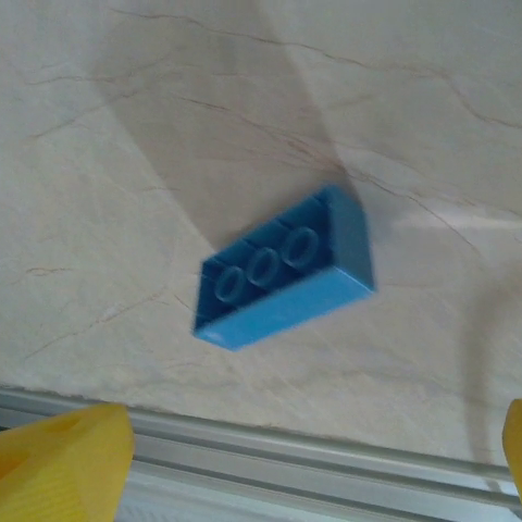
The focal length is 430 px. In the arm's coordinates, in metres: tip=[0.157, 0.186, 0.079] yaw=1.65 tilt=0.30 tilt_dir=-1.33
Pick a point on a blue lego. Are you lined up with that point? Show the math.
Blue lego: pixel (287, 272)
Going straight down, the gripper lands at: (373, 267)
Offset right in the picture ≈ -0.023 m
Offset up in the picture ≈ 0.009 m
Picture right, in the arm's axes = (cos(yaw), sin(yaw)) = (cos(1.65), sin(1.65)) = (-0.079, 0.997)
Picture up, in the arm's axes = (-sin(yaw), cos(yaw)) = (-0.997, -0.079)
Move = offset right × picture right + offset up × picture up = -0.023 × (-0.079, 0.997) + 0.009 × (-0.997, -0.079) = (-0.007, -0.024) m
New position = tip + move = (0.157, 0.186) + (-0.007, -0.024) = (0.150, 0.162) m
Length of the move = √((-0.007)² + (-0.024)²) = 0.025 m
Lined up (within 0.02 m)? 0.025 ≥ 0.02, so no
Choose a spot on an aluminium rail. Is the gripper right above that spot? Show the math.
Aluminium rail: pixel (293, 468)
Going straight down, the gripper lands at: (373, 267)
Offset right in the picture ≈ -0.037 m
Offset up in the picture ≈ -0.134 m
Picture right, in the arm's axes = (cos(yaw), sin(yaw)) = (cos(1.65), sin(1.65)) = (-0.079, 0.997)
Picture up, in the arm's axes = (-sin(yaw), cos(yaw)) = (-0.997, -0.079)
Move = offset right × picture right + offset up × picture up = -0.037 × (-0.079, 0.997) + (-0.134) × (-0.997, -0.079) = (0.137, -0.026) m
New position = tip + move = (0.157, 0.186) + (0.137, -0.026) = (0.294, 0.160) m
Length of the move = √(0.137² + (-0.026)²) = 0.139 m
Lined up (within 0.02 m)? 0.139 ≥ 0.02, so no
